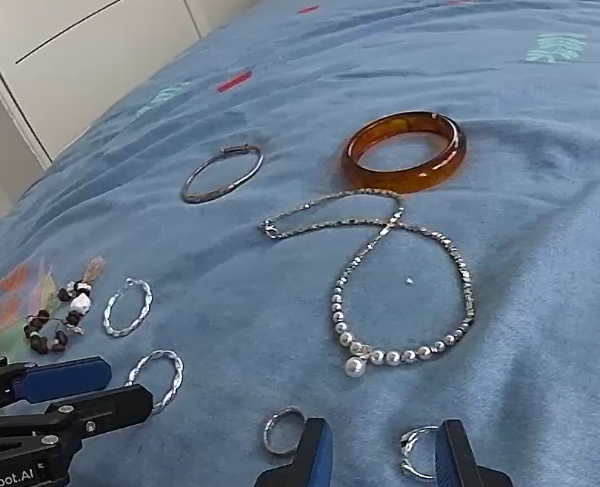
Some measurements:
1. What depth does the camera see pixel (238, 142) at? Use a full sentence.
Seen from the camera, pixel (238, 142) lies at a depth of 38.2 cm.
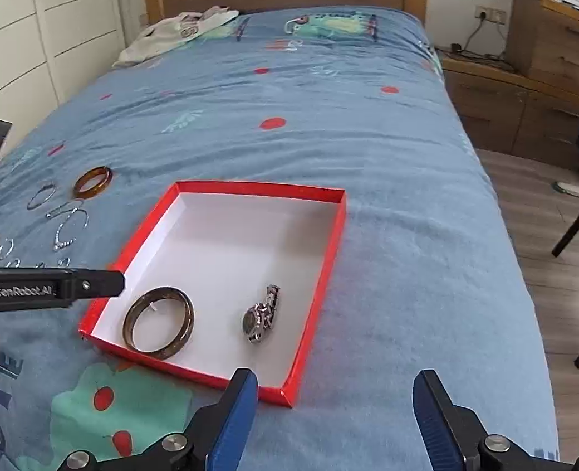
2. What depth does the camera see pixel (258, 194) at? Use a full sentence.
Seen from the camera, pixel (258, 194) lies at a depth of 36.8 cm.
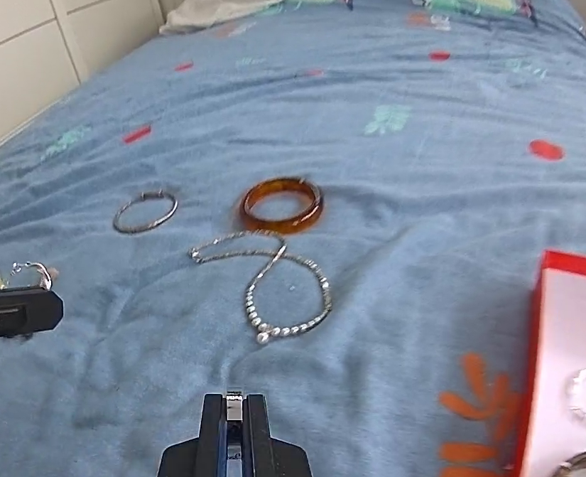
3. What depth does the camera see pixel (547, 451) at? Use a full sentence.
Seen from the camera, pixel (547, 451) lies at a depth of 19.7 cm.
